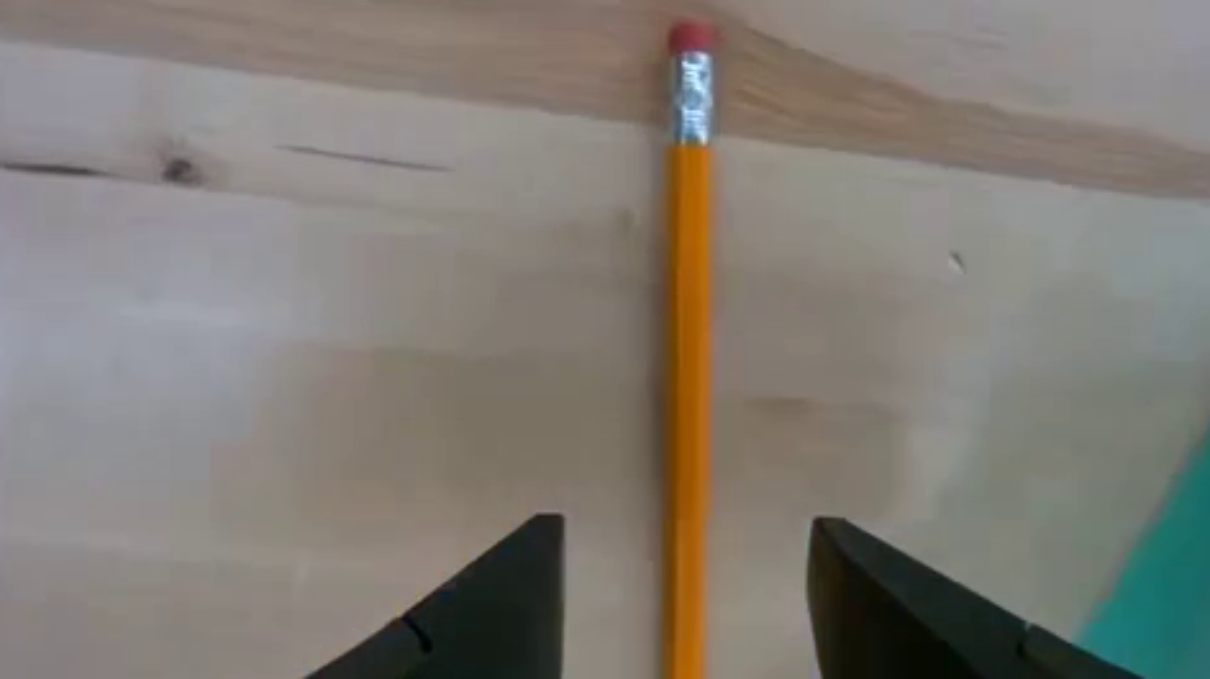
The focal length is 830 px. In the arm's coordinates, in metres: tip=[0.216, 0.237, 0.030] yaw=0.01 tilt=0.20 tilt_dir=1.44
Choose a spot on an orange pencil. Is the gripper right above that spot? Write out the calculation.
Orange pencil: pixel (690, 34)
Going straight down, the gripper lands at: (676, 485)
Error right in the image ≈ 0.002 m
Error up in the image ≈ 0.077 m
Image right, in the arm's axes = (cos(yaw), sin(yaw)) = (cos(0.01), sin(0.01)) = (1.000, 0.010)
Image up, in the arm's axes = (-sin(yaw), cos(yaw)) = (-0.010, 1.000)
Move = error right · image right + error up · image up = 0.002 · (1.000, 0.010) + 0.077 · (-0.010, 1.000) = (0.001, 0.077) m
Target = tip + move = (0.216, 0.237) + (0.001, 0.077) = (0.217, 0.314) m
Distance to move = √(0.001² + 0.077²) = 0.077 m
Lined up (within 0.02 m)? 0.077 ≥ 0.02, so no
